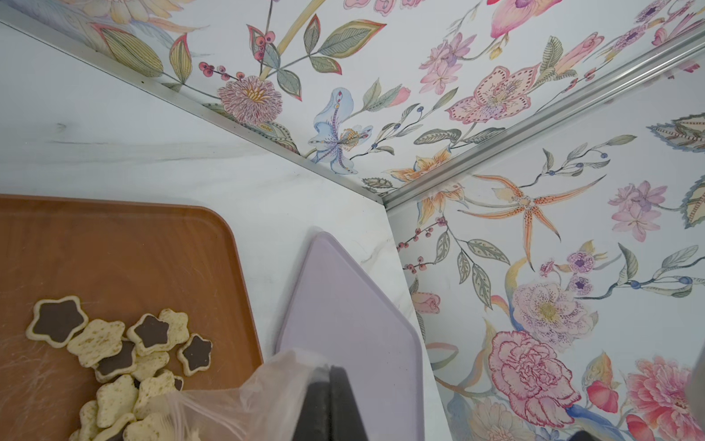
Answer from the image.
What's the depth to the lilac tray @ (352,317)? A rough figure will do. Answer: 45 cm
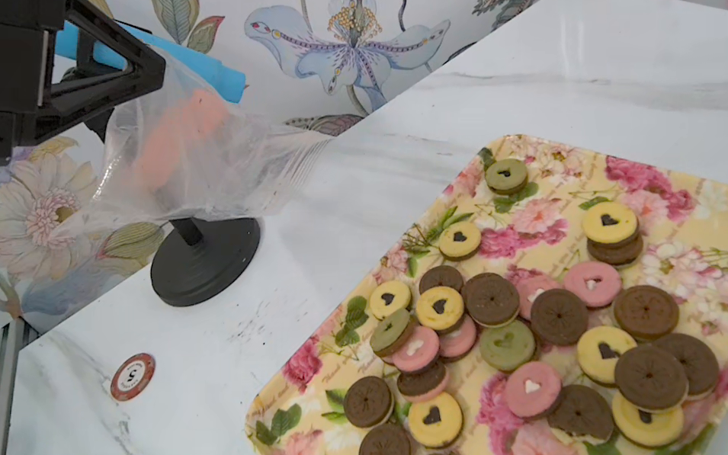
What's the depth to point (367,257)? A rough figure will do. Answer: 41 cm
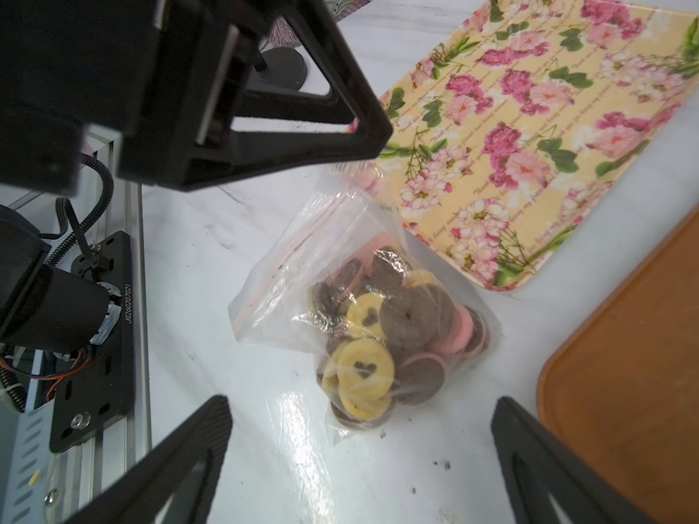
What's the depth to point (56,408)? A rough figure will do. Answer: 26 cm
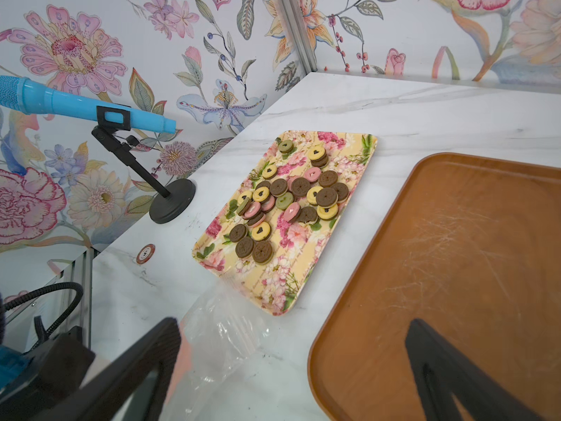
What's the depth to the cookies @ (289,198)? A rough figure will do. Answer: 37 cm
